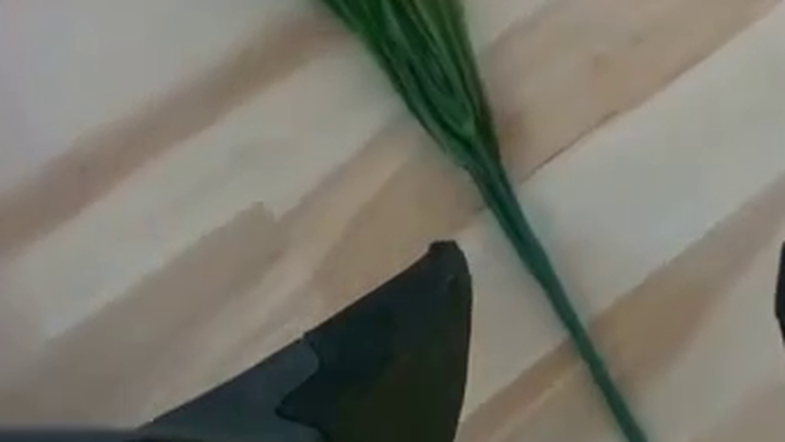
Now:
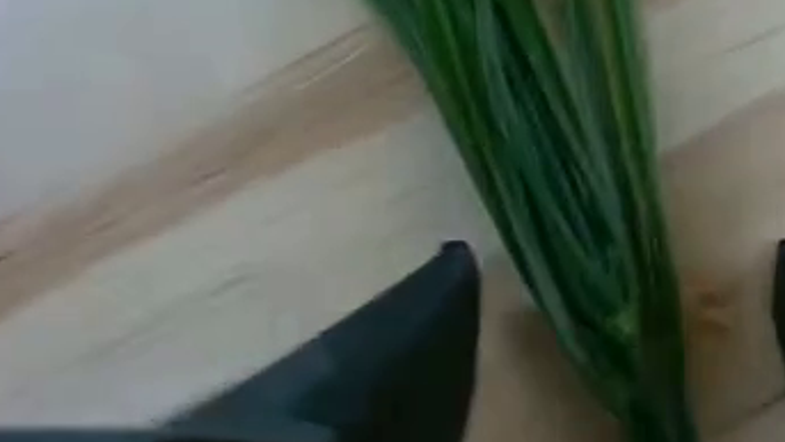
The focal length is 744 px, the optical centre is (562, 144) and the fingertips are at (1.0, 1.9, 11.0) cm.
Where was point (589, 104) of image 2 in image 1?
[436, 28]
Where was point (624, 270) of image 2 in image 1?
[464, 105]
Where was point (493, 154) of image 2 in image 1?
[391, 57]
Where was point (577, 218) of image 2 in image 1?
[437, 79]
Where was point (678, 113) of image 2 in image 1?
[480, 31]
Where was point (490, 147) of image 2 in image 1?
[388, 49]
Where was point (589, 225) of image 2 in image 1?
[444, 84]
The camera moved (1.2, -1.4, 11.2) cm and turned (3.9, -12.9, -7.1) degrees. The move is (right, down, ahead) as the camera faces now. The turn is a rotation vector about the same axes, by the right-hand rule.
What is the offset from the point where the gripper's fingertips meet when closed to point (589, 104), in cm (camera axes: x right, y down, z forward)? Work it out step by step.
Same point in image 1: (436, 28)
Lens distortion: small
Corrected for the turn = (436, 28) rotated by (-3.9, 12.9, 7.1) degrees = (617, 76)
Parallax in x = 617 - 589 = 28 px
Pixels from centre = 617 - 562 = 55 px
Depth = (focal length × move right - pixels from centre × move ahead) / parallax = (744 × 1.2 - 55 × 11.2) / 28 = (892.8 - 616) / 28 = 276.8 / 28 = 9.9 cm
Right of the camera = (x - centre x) × depth / focal length = (589 - 562) × 9.9 / 744 = 0.4 cm
Down from the camera = (y - centre y) × depth / focal length = (104 - 144) × 9.9 / 744 = -0.5 cm
Offset = (right, down, depth) - fingertips = (0.4, -0.5, 9.9) - (1.0, 1.9, 11.0) = (-0.6, -2.4, -1.1) cm
If I closed now, would that point be between the fingertips? no
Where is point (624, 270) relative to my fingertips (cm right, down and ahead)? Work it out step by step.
Same point in image 1: (464, 105)
Lens distortion: small
Corrected for the turn = (464, 105) rotated by (-3.9, 12.9, 7.1) degrees = (634, 154)
Parallax in y = 154 - 270 = -116 px
Pixels from centre = 154 - 144 = 10 px
Depth = (focal length × move down - pixels from centre × move ahead) / parallax = (744 × (-1.4) - 10 × 11.2) / (-116) = (-1041.6 - 112) / (-116) = -1153.6 / (-116) = 9.9 cm
Right of the camera = (x - centre x) × depth / focal length = (624 - 562) × 9.9 / 744 = 0.8 cm
Down from the camera = (y - centre y) × depth / focal length = (270 - 144) × 9.9 / 744 = 1.7 cm
Offset = (right, down, depth) - fingertips = (0.8, 1.7, 9.9) - (1.0, 1.9, 11.0) = (-0.2, -0.2, -1.1) cm
If I closed now, would that point be between the fingertips? yes
